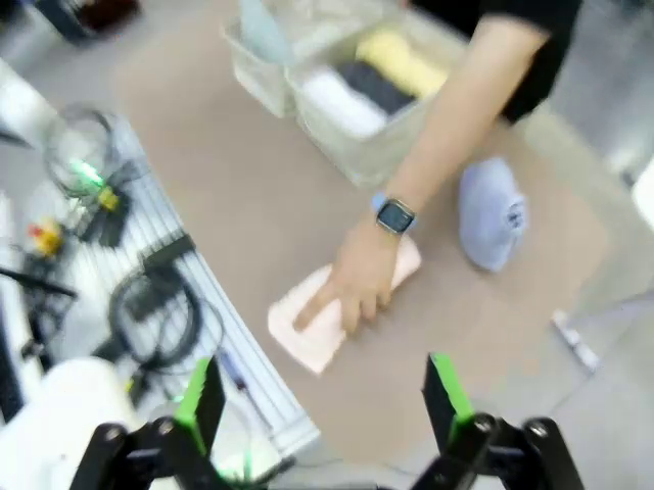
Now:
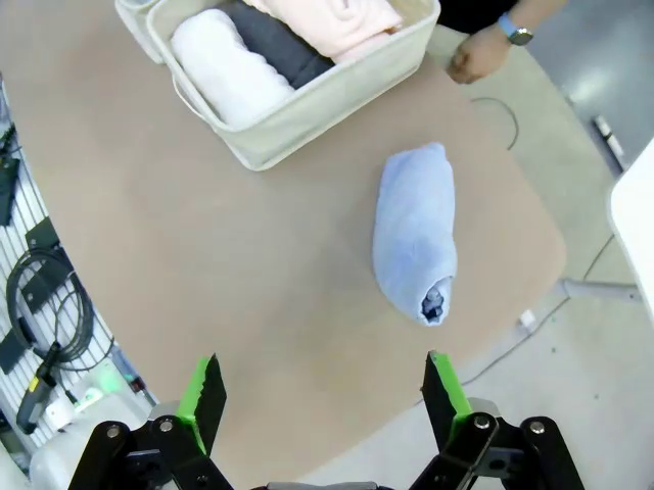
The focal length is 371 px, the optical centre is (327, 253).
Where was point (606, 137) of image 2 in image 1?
hidden
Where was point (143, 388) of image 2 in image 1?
[244, 387]
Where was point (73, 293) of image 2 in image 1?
[183, 303]
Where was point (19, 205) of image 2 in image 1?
[130, 229]
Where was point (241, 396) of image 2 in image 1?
[355, 362]
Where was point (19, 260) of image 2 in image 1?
[126, 277]
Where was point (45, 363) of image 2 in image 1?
[142, 368]
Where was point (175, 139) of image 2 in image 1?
[298, 161]
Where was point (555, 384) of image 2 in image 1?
[620, 423]
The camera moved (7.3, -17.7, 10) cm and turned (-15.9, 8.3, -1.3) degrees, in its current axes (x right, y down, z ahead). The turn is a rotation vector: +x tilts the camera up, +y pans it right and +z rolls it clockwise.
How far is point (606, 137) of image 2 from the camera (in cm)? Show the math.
Match in image 1: hidden, so can't triangulate
Depth by eye ≈ 141.1 cm
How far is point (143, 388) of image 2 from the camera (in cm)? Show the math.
Match in image 1: (244, 387)
Lens distortion: too large to triangulate
Depth by eye ≈ 57.6 cm
